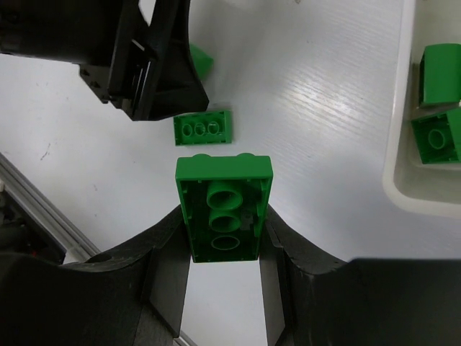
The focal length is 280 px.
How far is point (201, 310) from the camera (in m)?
0.326
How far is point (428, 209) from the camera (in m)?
0.129
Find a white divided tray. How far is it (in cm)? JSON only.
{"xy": [425, 189], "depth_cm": 14.3}
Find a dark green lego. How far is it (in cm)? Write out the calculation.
Location: (225, 190)
Edges: (182, 208), (266, 207)
Apparent size = √((266 - 182)² + (208 - 207)²) = 84 px
Physical size ≈ 3.1 cm
Depth = focal length · physical size / apparent size = 280 · 3.1 / 84 = 10.3 cm
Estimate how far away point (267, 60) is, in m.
0.251
